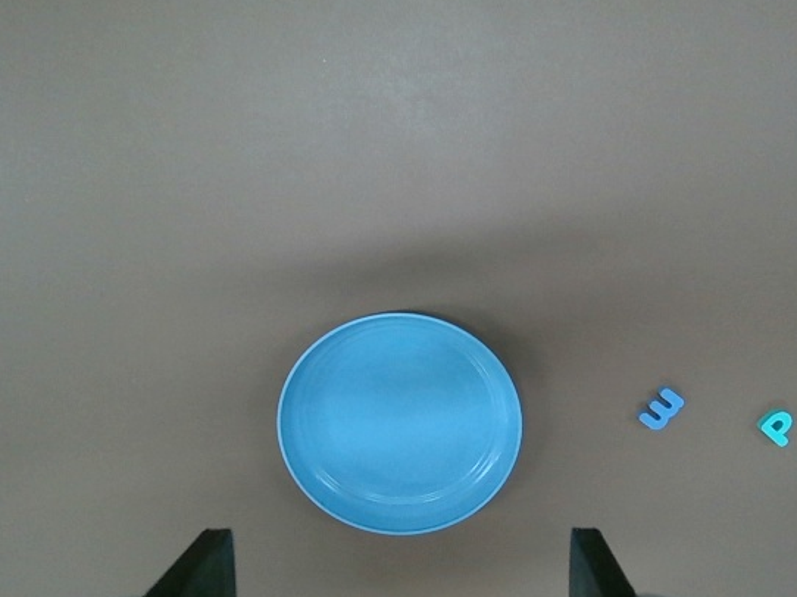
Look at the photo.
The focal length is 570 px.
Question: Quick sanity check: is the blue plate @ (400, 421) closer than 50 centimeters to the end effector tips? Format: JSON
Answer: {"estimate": true}

